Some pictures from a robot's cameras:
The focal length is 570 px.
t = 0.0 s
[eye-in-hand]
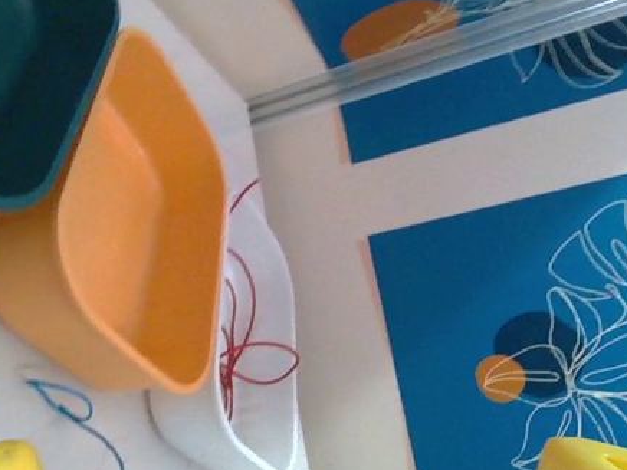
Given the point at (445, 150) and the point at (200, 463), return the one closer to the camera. The point at (200, 463).
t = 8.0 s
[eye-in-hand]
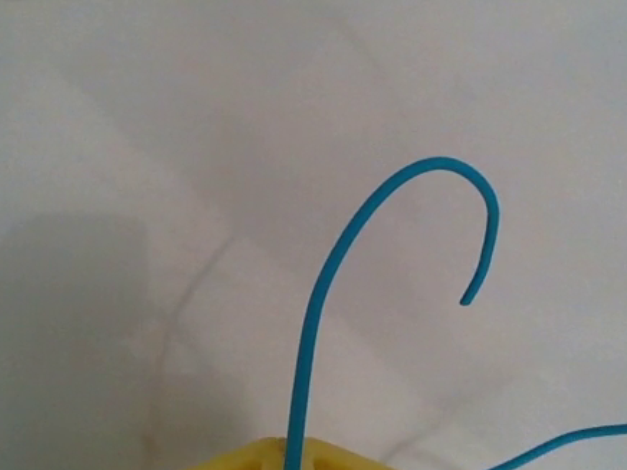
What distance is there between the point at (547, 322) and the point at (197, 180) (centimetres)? 8.6 centimetres.
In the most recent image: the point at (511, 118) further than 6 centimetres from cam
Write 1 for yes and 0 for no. 1
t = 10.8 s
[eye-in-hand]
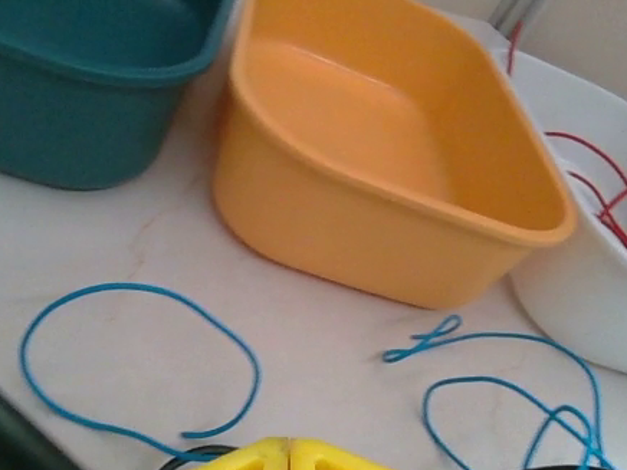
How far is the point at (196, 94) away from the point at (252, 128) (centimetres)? 12.5 centimetres.
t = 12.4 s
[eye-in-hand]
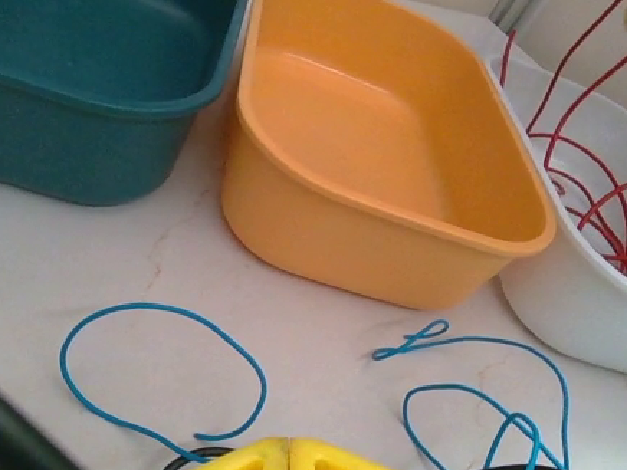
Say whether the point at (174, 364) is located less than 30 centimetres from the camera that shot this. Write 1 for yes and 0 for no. 1
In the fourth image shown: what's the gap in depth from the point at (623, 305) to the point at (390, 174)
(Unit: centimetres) 9.5 centimetres.
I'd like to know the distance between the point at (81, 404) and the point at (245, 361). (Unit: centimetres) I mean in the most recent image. 6.6 centimetres.
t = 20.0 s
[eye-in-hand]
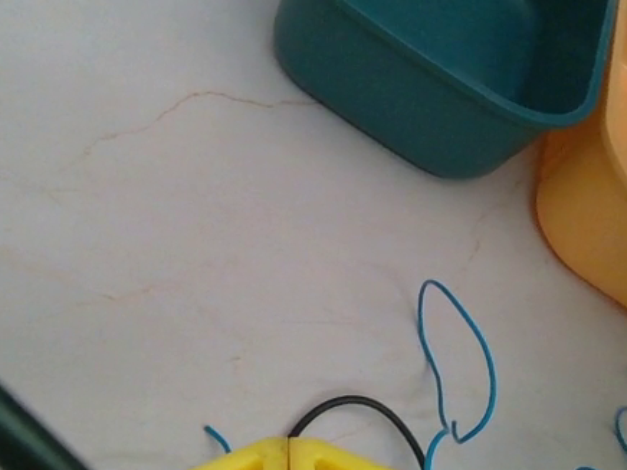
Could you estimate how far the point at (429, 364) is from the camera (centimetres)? 24.3 centimetres.
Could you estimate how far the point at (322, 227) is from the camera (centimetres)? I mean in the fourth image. 23.8 centimetres.
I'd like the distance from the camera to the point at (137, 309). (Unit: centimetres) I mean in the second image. 9.5 centimetres.
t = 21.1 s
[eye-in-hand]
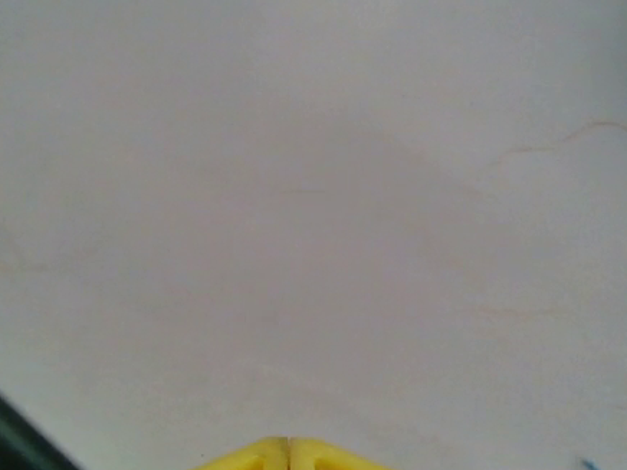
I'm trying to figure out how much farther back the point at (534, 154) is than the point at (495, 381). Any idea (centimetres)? 4.8 centimetres.
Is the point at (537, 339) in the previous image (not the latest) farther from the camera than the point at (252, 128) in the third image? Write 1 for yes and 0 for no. 1
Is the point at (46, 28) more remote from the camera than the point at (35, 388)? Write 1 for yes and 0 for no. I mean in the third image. 1
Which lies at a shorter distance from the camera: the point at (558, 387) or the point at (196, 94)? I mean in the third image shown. The point at (558, 387).
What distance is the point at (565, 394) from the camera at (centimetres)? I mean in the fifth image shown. 26.5 centimetres.
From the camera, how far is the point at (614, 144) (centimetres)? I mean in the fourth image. 46.6 centimetres.
